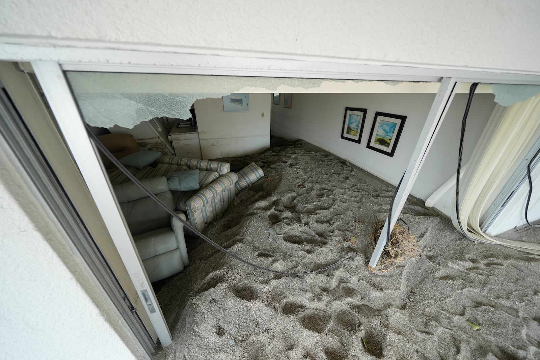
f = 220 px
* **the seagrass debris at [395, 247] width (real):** 0.9 ft
